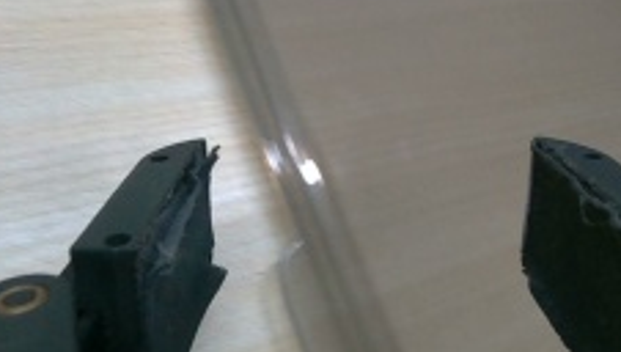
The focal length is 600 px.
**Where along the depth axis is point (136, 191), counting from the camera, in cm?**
Roughly 7.8 cm.

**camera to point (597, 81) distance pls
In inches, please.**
That's 8.4 in.

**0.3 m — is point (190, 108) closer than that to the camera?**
yes

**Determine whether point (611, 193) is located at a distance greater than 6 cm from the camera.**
yes

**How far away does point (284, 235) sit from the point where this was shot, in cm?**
The camera is 13.2 cm from point (284, 235).

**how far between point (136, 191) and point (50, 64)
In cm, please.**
I get 6.2 cm.

